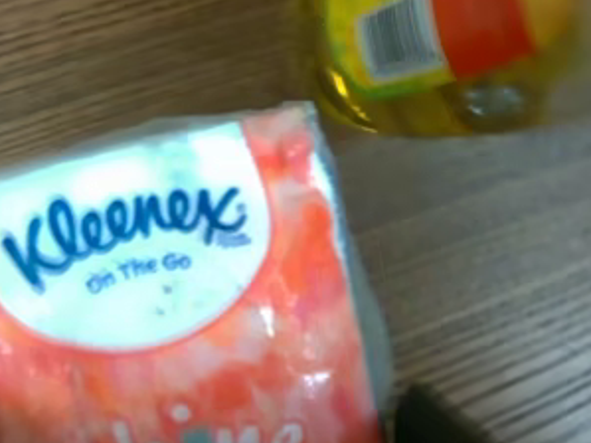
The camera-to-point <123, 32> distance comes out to 0.181 m.
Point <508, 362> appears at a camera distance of 0.229 m.
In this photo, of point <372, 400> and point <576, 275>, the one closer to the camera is point <372, 400>.
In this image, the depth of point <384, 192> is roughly 0.210 m.
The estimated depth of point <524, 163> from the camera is 0.223 m.
